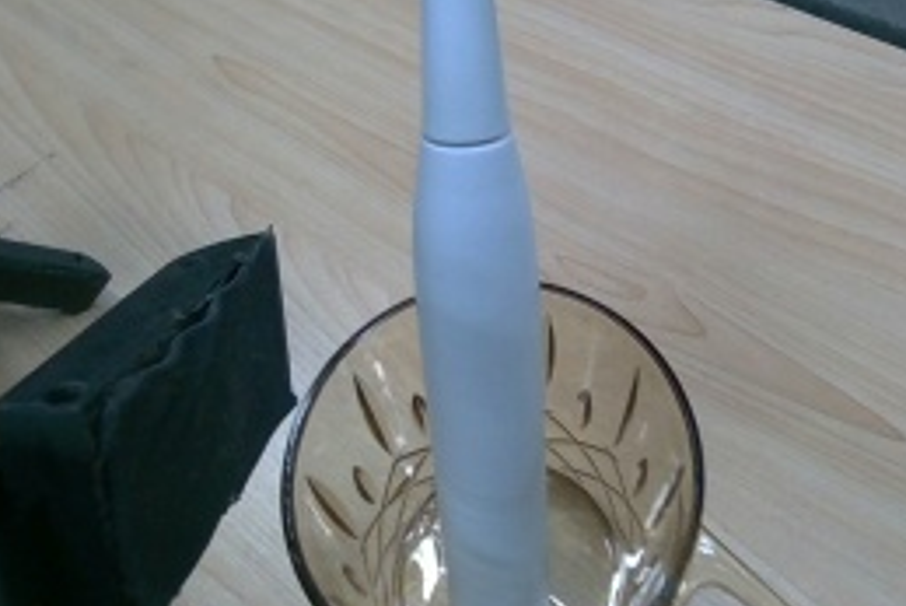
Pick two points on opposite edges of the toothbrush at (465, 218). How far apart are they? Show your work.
True span ≈ 2.1 cm
Edges: (413, 223), (528, 213)
Span in the image = √((528 − 413)² + (223 − 213)²) = 115 px
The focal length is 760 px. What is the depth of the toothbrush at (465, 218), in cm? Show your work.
Distance from the camera = focal length × true span / span in the image = 760 × 2.1 / 115 = 13.9 cm
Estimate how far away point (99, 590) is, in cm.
6.1
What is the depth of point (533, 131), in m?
0.32
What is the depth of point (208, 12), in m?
0.37
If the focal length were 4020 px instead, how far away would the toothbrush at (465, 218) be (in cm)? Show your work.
Distance from the camera = focal length × true span / span in the image = 4020 × 2.1 / 115 = 73.4 cm
